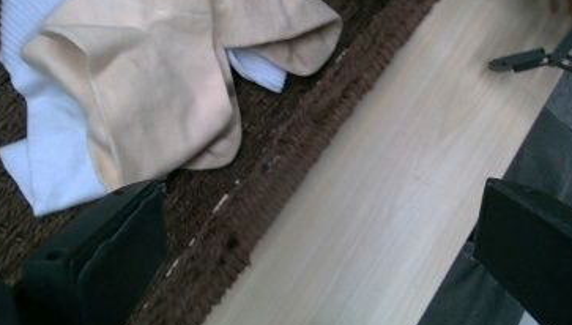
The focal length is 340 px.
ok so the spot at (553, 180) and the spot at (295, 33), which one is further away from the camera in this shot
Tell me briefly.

Probably the spot at (553, 180).

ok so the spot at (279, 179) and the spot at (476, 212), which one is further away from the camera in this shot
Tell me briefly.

Probably the spot at (476, 212).

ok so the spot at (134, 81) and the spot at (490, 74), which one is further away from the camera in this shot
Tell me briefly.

Probably the spot at (490, 74).

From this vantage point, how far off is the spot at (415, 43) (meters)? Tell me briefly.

I'd say 0.295 meters.

